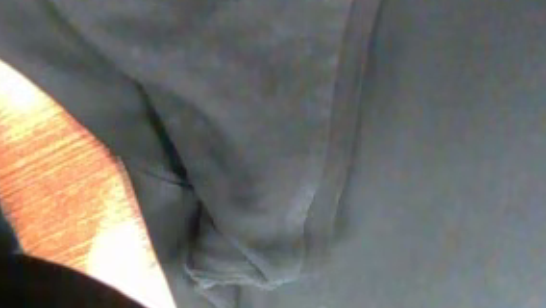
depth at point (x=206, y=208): 234 mm
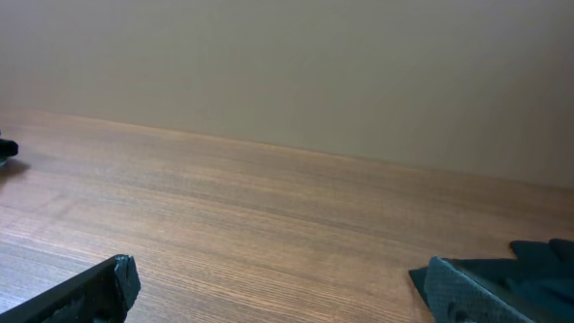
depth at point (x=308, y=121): 615 mm
